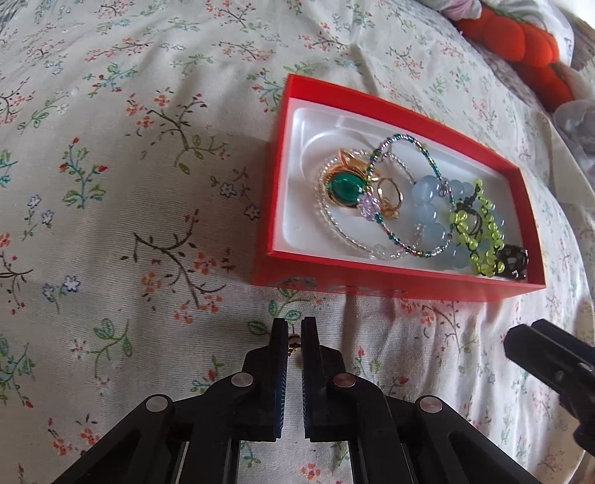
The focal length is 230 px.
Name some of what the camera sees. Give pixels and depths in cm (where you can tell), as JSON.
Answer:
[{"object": "small gold earring", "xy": [294, 341]}, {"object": "orange plush", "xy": [521, 41]}, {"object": "floral bedspread", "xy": [112, 209], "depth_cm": 11.5}, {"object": "red box", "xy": [376, 277], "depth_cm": 10.2}, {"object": "pale blue bead bracelet", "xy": [431, 216]}, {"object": "yellow-green bead bracelet", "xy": [480, 231]}]

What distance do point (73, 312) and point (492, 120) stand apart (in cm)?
51.9

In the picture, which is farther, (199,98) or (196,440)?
(199,98)

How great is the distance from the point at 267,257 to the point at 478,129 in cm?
35.7

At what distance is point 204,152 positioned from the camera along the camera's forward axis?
0.142 metres

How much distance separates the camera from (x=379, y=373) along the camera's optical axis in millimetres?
138

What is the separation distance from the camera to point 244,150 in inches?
5.97

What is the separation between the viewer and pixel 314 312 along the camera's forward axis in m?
0.139

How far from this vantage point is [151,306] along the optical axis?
11.1 cm

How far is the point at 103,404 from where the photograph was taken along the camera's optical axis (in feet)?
0.292

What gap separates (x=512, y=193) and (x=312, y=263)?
173 mm

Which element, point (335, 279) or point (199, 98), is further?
point (199, 98)

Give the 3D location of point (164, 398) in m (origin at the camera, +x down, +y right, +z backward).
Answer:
(0.045, -0.041, -0.066)

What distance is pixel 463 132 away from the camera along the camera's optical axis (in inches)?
9.14

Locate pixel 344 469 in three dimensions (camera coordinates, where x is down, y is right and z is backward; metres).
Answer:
(0.122, 0.026, -0.113)

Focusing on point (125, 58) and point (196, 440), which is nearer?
point (196, 440)

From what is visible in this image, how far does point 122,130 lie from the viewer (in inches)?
5.05

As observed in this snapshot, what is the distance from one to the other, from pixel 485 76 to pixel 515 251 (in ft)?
1.215
